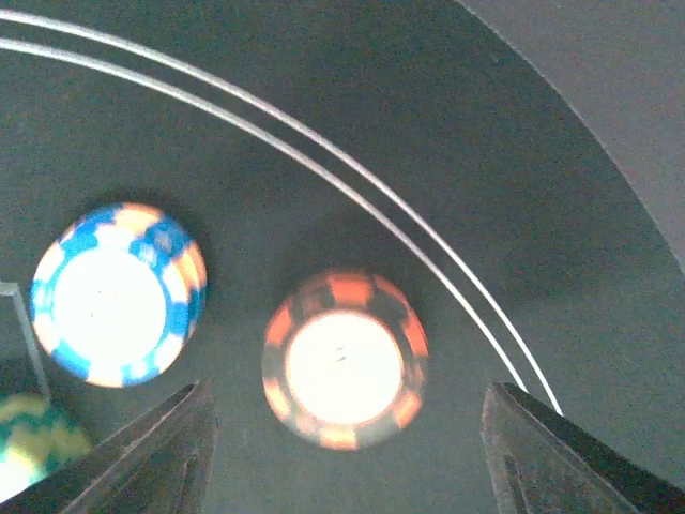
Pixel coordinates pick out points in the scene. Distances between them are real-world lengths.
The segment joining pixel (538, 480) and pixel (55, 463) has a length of 11.6cm.
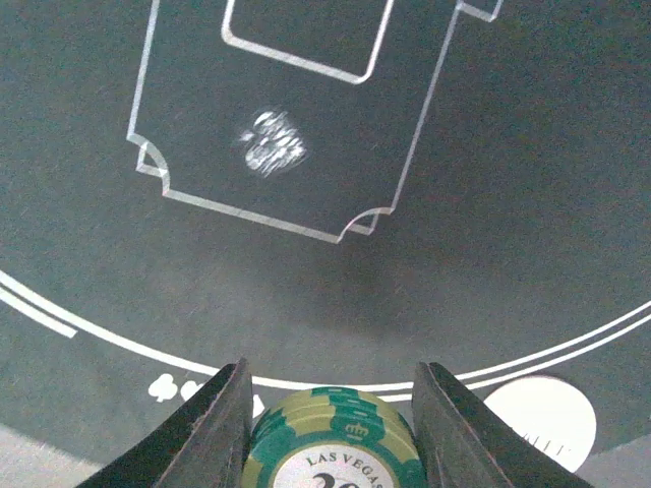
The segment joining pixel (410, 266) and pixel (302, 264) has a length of 3.7cm.
